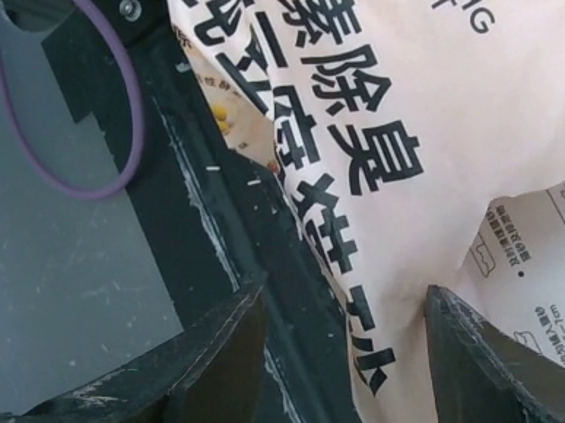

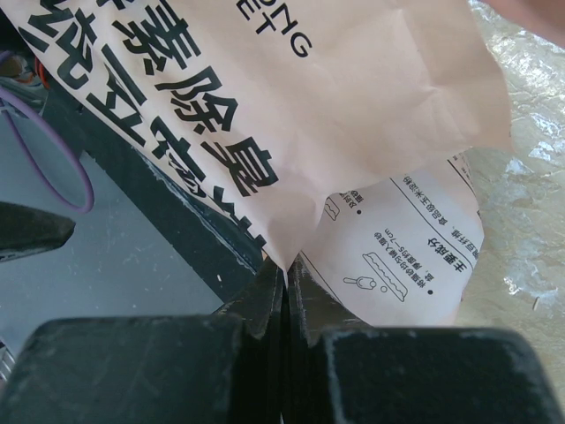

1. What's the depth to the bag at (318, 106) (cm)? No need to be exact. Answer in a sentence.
That's 11 centimetres.
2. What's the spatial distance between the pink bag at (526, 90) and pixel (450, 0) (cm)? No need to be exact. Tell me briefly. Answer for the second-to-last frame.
Just about 3 centimetres.
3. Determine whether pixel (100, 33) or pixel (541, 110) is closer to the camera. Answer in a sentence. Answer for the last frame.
Pixel (100, 33) sits closer.
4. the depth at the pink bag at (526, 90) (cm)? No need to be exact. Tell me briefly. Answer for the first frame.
14 centimetres.
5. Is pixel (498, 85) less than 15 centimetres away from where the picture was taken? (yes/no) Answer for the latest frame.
Yes
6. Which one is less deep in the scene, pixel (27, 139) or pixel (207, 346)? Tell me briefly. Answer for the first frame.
Closer: pixel (207, 346)
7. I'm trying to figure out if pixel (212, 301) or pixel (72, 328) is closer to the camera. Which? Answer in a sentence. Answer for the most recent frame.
Pixel (72, 328) is in front.
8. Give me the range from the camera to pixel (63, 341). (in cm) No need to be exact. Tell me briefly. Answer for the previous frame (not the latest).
41 centimetres, roughly.
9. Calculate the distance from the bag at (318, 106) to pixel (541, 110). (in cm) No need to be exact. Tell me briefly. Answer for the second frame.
Straight line: 16 centimetres.
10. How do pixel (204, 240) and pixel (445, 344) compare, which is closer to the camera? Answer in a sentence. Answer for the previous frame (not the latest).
Pretty sure it's pixel (445, 344).
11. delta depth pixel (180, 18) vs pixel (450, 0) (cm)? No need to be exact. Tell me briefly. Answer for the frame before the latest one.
Around 4 centimetres, I think.
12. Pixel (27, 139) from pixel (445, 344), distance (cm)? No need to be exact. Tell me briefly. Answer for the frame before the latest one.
38 centimetres or so.
